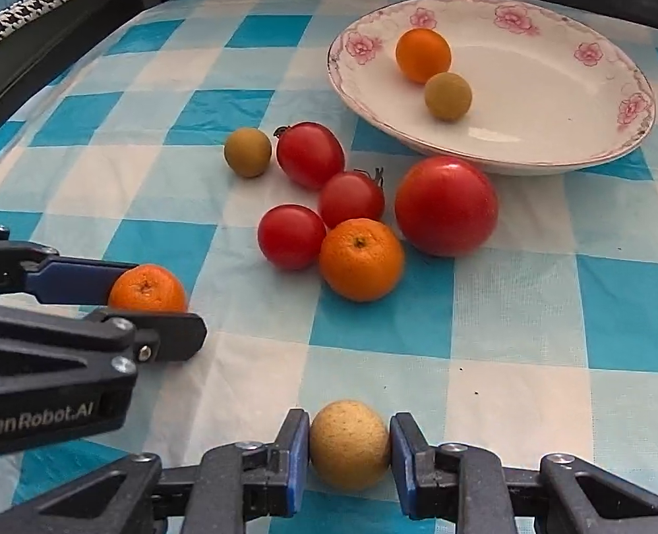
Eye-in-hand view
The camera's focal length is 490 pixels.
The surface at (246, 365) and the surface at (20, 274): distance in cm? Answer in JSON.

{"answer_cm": 9.6}

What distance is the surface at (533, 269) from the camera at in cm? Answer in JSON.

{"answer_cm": 19.9}

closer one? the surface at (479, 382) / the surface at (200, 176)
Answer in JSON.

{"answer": "surface at (479, 382)"}

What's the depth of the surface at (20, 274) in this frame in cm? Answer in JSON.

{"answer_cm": 15.7}

